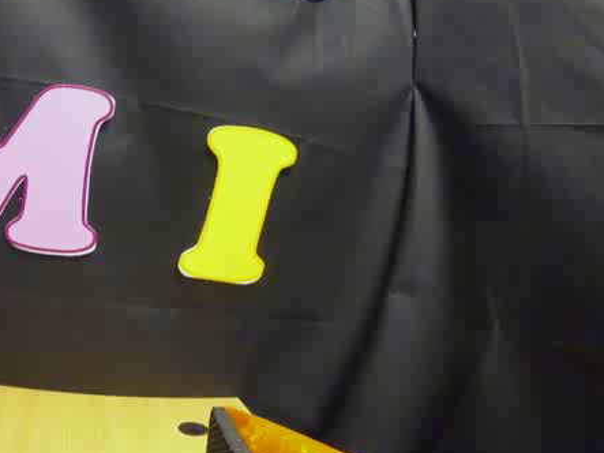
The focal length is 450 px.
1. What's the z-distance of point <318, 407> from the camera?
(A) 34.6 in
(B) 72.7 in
A
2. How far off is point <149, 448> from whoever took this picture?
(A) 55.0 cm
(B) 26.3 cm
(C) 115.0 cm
A
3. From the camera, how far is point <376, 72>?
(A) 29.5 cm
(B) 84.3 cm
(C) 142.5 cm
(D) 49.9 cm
B
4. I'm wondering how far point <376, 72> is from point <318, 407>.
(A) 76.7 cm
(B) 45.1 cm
A
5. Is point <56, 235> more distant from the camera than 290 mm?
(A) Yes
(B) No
A
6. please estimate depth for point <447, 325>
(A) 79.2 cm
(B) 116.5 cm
A
